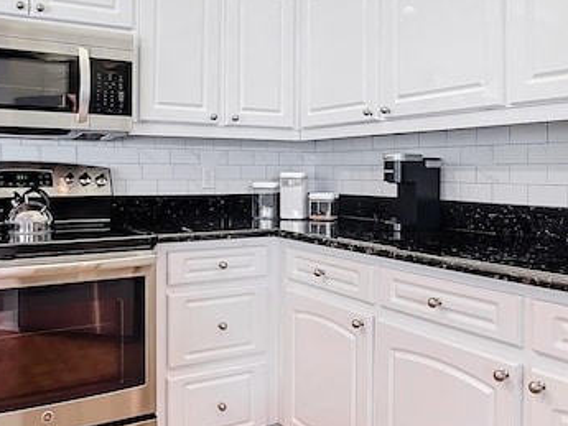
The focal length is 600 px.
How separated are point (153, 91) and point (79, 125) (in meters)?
0.36

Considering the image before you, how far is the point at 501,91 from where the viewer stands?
74.7 inches

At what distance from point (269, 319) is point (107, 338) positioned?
0.69 m

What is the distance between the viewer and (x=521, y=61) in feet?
6.00

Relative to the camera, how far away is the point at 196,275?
7.84 ft

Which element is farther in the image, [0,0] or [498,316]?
[0,0]

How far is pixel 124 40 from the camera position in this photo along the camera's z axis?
2342 mm

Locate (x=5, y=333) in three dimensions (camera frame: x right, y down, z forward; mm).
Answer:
(-919, 393, 1988)

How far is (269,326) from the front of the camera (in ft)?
8.44

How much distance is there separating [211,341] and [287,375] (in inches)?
14.3

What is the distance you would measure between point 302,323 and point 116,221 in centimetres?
98

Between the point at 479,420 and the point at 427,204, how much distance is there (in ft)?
3.33

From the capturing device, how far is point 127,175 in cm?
276

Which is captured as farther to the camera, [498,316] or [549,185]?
[549,185]

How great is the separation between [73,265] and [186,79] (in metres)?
0.95

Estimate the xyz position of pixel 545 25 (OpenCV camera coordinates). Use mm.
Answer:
(770, -554, 1745)

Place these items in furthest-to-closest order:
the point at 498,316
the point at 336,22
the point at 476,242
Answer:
1. the point at 336,22
2. the point at 476,242
3. the point at 498,316

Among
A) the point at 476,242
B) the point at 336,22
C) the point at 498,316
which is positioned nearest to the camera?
the point at 498,316

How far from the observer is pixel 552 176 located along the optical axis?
215cm

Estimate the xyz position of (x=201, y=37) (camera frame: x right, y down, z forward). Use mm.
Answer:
(-361, -772, 2557)

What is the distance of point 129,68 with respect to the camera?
2.36 meters

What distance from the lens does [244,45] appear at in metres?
2.67

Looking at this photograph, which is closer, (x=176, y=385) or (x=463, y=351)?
(x=463, y=351)
